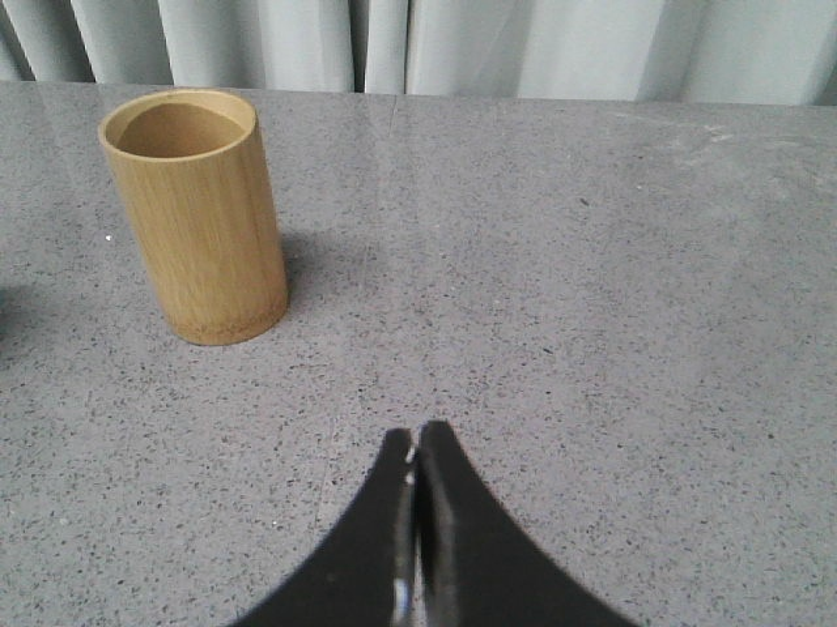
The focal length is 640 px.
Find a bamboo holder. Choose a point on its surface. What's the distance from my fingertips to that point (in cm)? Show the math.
Where the fingertips would meet: pixel (430, 474), depth ≈ 11.7 cm
Bamboo holder: pixel (192, 162), depth ≈ 30.5 cm
Ahead = object depth - fingertip depth = 30.5 - 11.7 = 18.8 cm
Right of the fingertips ≈ -10.7 cm
Down from the fingertips ≈ -9.6 cm
Straight-line distance = √(ahead² + right² + down²) = √(18.8² + (-10.7)² + (-9.6)²) = 23.7 cm
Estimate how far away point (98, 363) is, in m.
0.380
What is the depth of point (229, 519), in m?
0.308
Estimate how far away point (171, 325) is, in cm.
39.1
